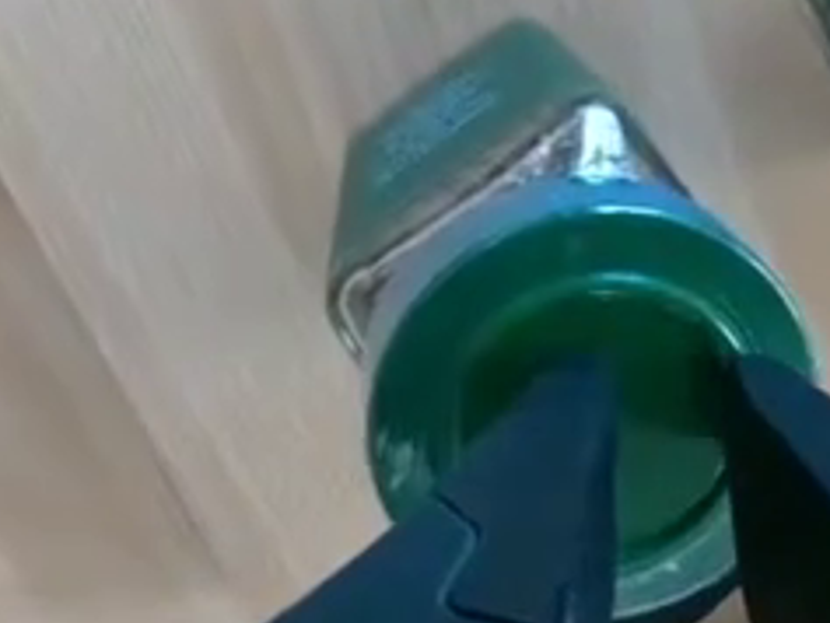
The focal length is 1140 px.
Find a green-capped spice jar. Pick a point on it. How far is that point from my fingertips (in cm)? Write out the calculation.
Where the fingertips would meet: pixel (677, 395), depth ≈ 10.9 cm
Green-capped spice jar: pixel (534, 253), depth ≈ 10.3 cm
Ahead = object depth − fingertip depth = 10.3 − 10.9 = -0.6 cm
Right of the fingertips ≈ -1.4 cm
Down from the fingertips ≈ -1.4 cm
Straight-line distance = √(ahead² + right² + down²) = √((-0.6)² + (-1.4)² + (-1.4)²) = 2.1 cm
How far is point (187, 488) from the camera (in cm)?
21.3
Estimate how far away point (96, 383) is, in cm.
25.1
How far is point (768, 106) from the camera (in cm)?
20.6
